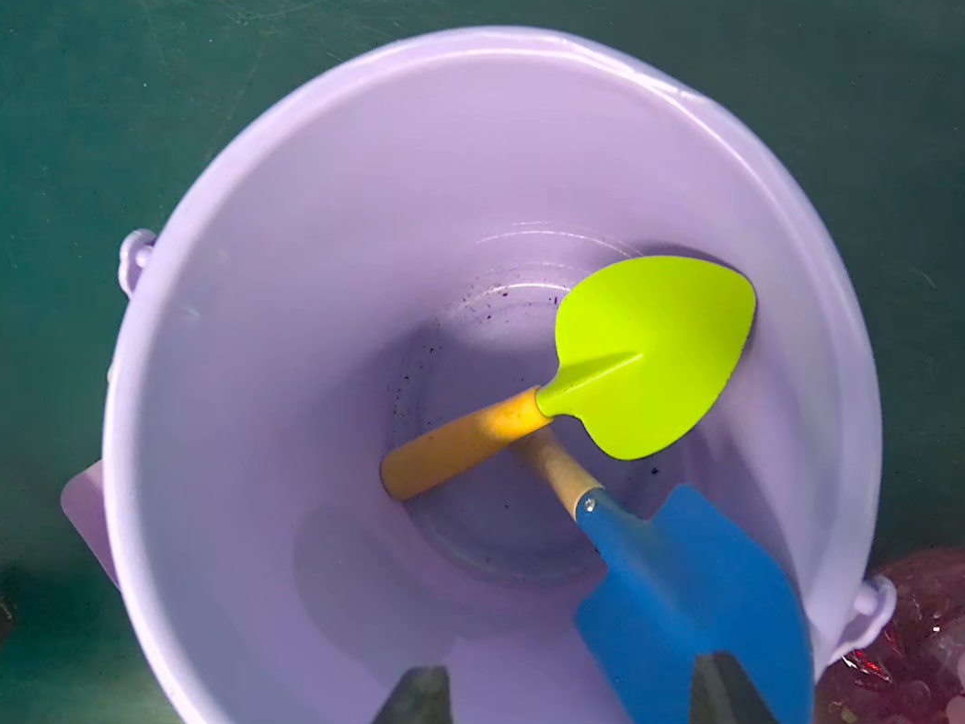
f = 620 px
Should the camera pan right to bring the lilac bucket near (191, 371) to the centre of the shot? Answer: no
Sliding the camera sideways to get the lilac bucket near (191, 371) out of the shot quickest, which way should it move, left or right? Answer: right
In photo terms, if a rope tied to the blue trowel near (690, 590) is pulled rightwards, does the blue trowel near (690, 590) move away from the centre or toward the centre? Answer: away from the centre
